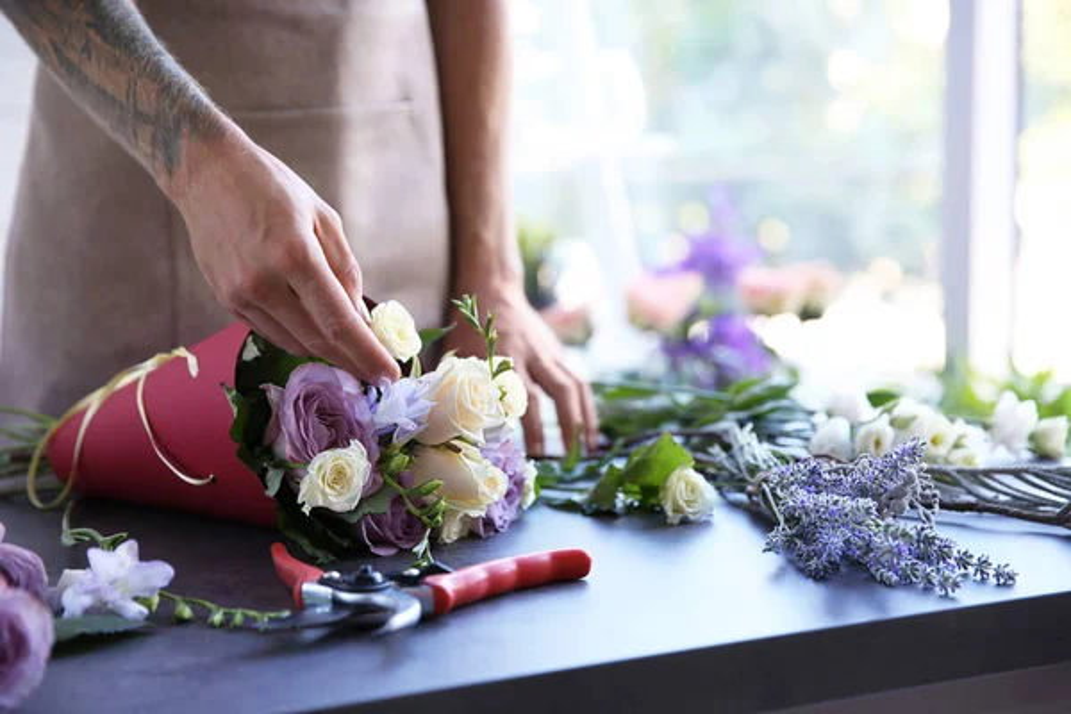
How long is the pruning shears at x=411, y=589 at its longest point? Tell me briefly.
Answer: Approximately 19 centimeters.
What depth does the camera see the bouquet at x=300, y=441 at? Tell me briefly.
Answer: 104 centimeters.
